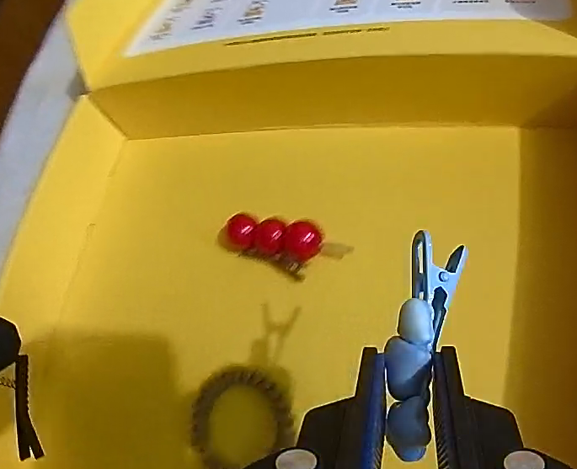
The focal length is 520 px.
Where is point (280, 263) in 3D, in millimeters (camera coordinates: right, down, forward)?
(-4, 14, 266)

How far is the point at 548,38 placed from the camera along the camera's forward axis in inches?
8.21

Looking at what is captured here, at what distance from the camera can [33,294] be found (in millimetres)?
303

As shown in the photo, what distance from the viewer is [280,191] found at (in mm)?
288

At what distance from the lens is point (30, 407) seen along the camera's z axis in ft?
0.965

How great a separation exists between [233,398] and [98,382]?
0.315 ft

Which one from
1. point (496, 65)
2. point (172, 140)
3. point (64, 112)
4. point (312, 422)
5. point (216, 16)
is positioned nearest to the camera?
point (312, 422)

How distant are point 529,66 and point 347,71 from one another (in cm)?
9.1

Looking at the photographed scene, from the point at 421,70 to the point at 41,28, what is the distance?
1173 mm

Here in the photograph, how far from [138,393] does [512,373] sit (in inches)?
7.54

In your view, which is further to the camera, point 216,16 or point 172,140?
point 172,140

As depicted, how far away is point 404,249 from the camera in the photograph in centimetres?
24.2

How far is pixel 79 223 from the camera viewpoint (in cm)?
33.7

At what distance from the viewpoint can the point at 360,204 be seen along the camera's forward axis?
0.264 m

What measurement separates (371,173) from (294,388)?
0.117m

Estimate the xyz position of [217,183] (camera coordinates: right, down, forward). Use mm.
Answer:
(-43, -30, 312)

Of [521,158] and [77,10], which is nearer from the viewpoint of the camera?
[521,158]

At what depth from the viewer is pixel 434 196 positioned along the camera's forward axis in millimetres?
249

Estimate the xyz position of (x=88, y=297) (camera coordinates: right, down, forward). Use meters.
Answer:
(-0.130, 0.039, 0.317)

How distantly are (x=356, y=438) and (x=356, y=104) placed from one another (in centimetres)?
21.8

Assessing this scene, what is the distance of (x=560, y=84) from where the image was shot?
0.709 ft

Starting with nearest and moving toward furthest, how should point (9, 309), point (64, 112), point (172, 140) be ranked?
point (9, 309), point (172, 140), point (64, 112)

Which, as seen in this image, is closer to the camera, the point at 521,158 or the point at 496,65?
the point at 496,65
